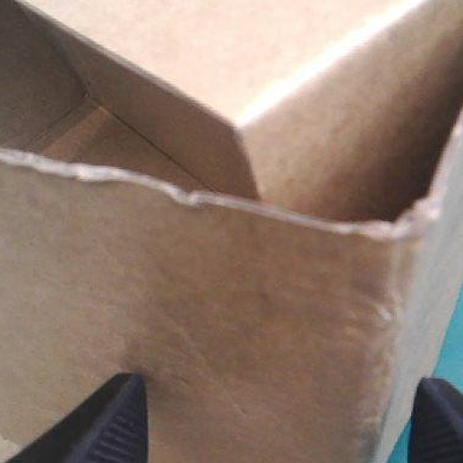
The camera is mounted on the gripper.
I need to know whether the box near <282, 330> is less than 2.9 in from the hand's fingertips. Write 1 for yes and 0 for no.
1
